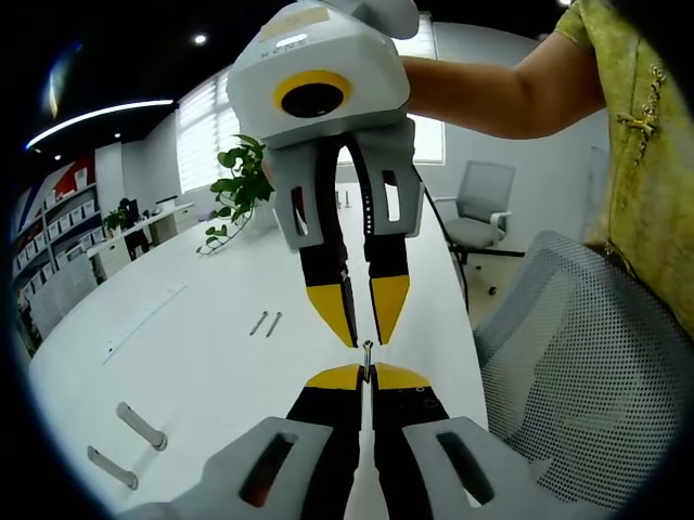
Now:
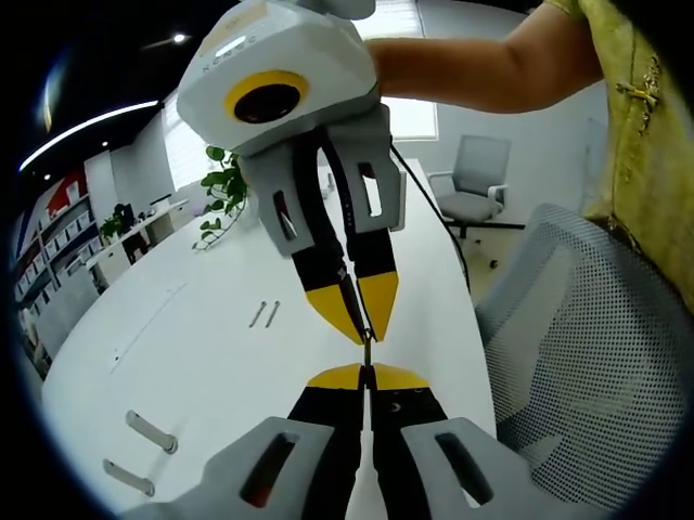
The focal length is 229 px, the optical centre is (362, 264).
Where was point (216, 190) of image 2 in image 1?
[224, 196]
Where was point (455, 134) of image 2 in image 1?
[462, 160]
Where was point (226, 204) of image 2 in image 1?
[233, 211]
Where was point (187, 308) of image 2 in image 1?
[186, 309]
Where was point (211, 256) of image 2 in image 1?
[215, 261]
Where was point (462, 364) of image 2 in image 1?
[458, 383]
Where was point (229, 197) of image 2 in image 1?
[236, 206]
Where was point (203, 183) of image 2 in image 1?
[212, 188]
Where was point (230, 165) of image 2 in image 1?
[240, 173]
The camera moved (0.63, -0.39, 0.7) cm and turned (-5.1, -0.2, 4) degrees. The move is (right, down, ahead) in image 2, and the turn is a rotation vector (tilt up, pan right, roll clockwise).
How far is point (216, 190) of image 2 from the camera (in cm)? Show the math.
Match in image 1: (224, 196)
Lens distortion: too large to triangulate
Estimated depth ≈ 58.3 cm
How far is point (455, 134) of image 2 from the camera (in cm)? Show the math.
Match in image 1: (462, 160)
Lens distortion: too large to triangulate
Estimated depth ≈ 177.6 cm
